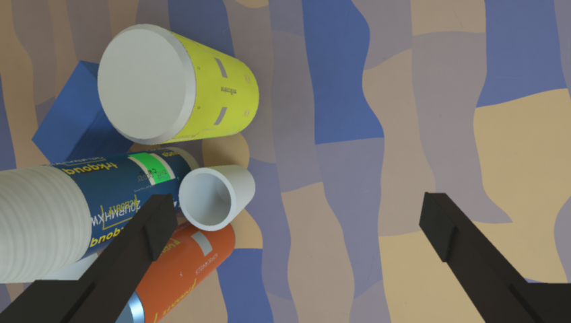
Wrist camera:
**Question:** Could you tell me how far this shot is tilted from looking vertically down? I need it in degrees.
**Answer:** 19°.

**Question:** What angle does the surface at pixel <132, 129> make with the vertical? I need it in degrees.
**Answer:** 90°.

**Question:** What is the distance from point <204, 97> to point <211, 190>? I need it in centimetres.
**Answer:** 12.4 cm.

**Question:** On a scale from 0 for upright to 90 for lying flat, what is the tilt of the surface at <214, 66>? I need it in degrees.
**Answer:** 0°.

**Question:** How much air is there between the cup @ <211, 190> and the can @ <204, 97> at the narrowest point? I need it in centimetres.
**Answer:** 2.3 cm.

